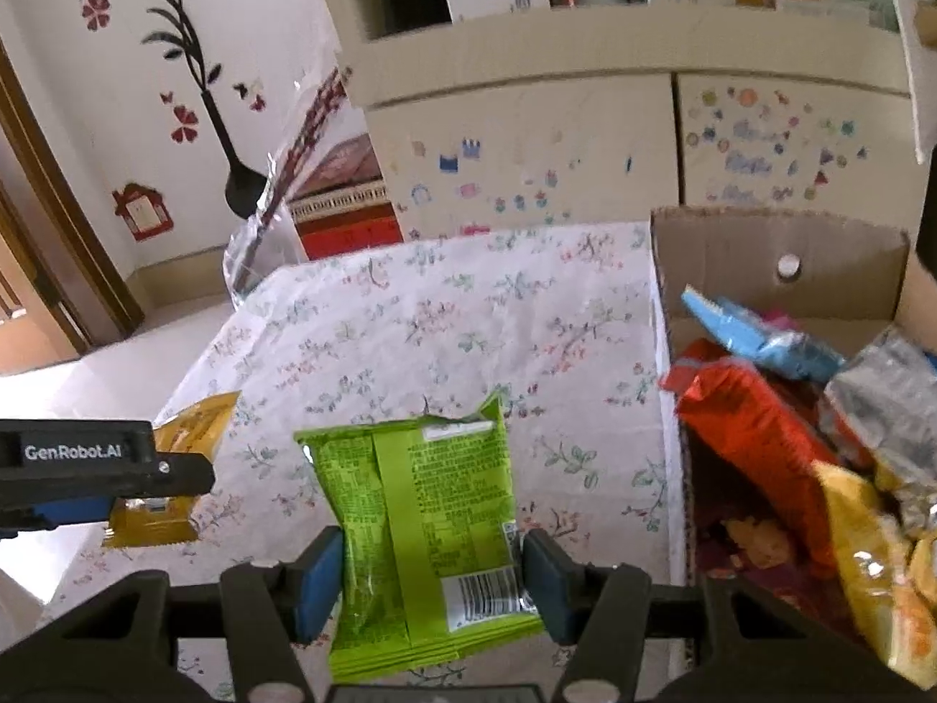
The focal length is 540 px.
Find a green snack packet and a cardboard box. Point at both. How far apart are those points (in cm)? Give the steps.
Green snack packet: pixel (422, 499), depth ≈ 13.2 cm
Cardboard box: pixel (861, 281), depth ≈ 26.5 cm
Difference in the image plane ≈ 30.9 cm
Depth difference = 26.5 − 13.2 = 13.3 cm
Straight-line distance = √(difference in the image plane² + depth difference²) = √(30.9² + 13.3²) = 33.6 cm
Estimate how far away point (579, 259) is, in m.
0.415
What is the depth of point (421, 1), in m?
0.390
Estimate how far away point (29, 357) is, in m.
1.312
